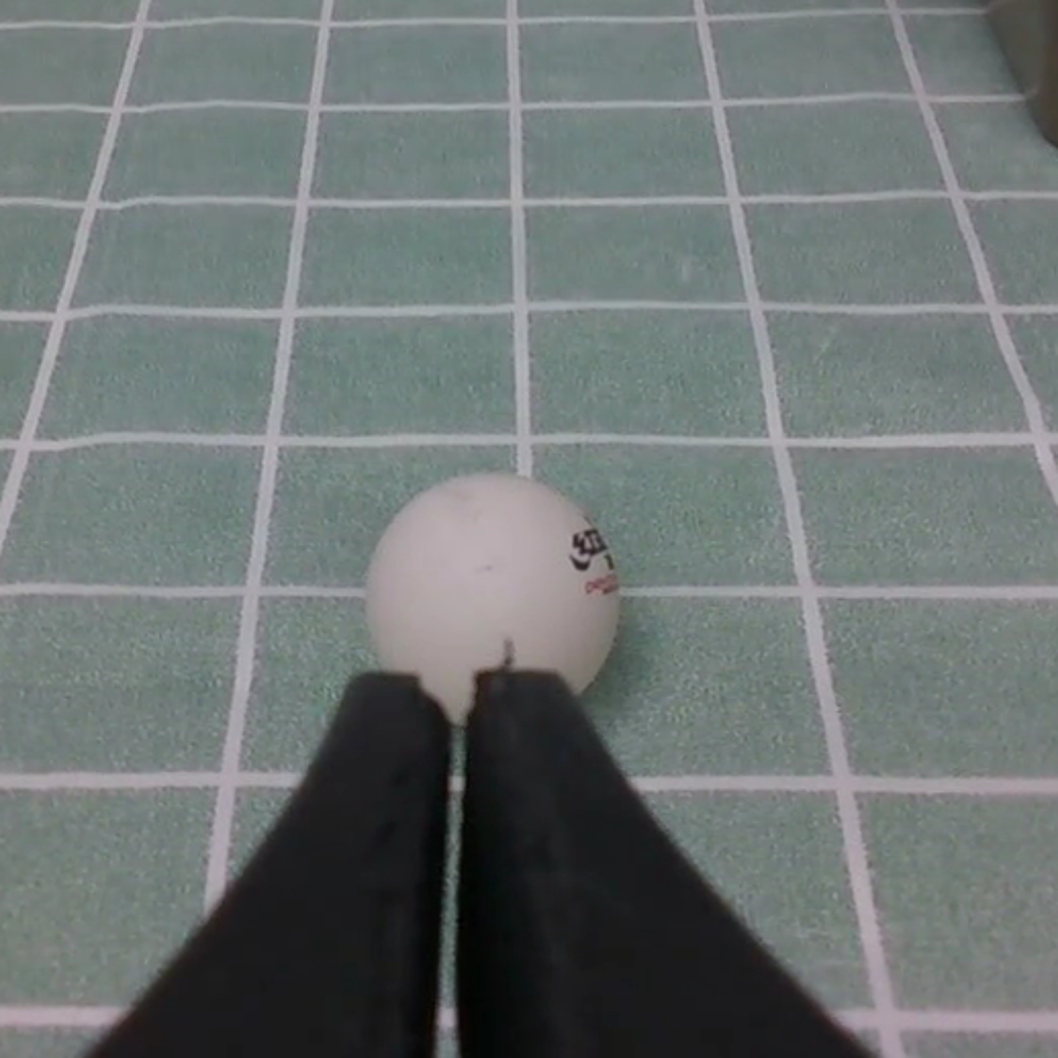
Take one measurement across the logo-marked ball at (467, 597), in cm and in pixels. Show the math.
Actual size ≈ 3.9 cm
Edges: (367, 624), (613, 559)
Apparent size = √((613 − 367)² + (624 − 559)²) = 254 px
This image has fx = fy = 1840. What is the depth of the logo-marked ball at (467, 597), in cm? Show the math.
Depth = focal length × actual size ÷ apparent size = 1840 × 3.9 ÷ 254 = 28.3 cm
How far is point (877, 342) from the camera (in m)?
0.350
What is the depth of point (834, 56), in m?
0.430
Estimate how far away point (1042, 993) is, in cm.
24.6
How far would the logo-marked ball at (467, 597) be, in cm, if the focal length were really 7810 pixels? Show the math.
Depth = focal length × actual size ÷ apparent size = 7810 × 3.9 ÷ 254 = 119.9 cm
